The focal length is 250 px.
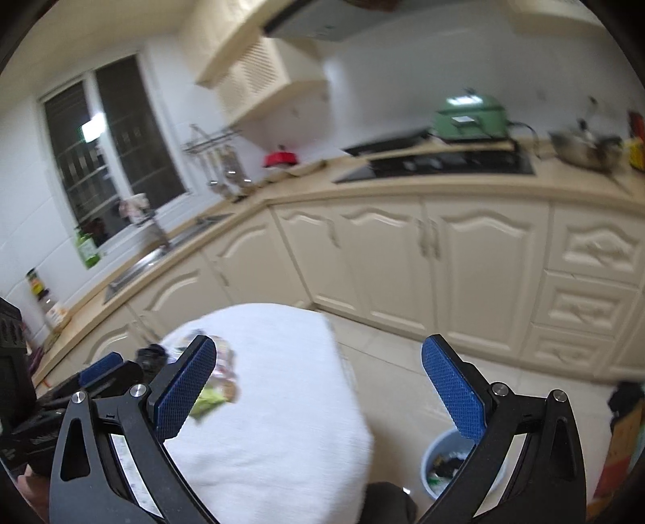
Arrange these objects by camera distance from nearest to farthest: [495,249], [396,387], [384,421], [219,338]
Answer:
[219,338]
[495,249]
[384,421]
[396,387]

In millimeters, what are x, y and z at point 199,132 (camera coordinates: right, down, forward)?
(-830, -943, 1451)

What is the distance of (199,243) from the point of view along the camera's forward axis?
1044 mm

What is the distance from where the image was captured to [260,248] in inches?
49.90

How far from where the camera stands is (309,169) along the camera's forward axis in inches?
60.53

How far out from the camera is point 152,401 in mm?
61

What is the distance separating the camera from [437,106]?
0.94m

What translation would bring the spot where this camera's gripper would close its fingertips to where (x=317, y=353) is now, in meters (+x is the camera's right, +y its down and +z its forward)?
(0.001, 0.104, 0.250)

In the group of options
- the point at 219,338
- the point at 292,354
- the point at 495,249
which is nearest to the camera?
the point at 292,354

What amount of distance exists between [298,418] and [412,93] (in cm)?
136.7

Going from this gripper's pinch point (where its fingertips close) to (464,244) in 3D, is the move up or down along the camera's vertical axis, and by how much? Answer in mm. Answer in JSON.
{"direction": "up", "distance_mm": 100}

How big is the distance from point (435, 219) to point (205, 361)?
0.78 metres

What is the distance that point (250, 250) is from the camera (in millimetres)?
1229

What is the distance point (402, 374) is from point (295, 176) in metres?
1.38

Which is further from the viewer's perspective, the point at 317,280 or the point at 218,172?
the point at 218,172

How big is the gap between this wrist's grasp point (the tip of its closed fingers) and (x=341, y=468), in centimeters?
21.2

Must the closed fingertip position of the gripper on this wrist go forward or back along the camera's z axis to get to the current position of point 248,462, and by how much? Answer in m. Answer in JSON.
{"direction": "forward", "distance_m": 0.114}

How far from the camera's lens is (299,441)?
0.26m

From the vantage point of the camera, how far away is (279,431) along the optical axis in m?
0.28

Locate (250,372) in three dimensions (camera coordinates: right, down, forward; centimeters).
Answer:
(-11.5, 18.6, 39.3)

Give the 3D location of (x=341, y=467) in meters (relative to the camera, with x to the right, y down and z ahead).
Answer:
(0.029, 0.230, 0.212)

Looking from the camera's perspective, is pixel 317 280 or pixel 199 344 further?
pixel 317 280

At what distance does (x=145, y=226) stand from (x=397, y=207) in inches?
57.59

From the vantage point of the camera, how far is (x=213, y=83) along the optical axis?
53.45 inches

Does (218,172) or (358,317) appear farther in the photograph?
(218,172)

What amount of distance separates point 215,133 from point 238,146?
0.21m

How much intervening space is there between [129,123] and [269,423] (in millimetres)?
1915
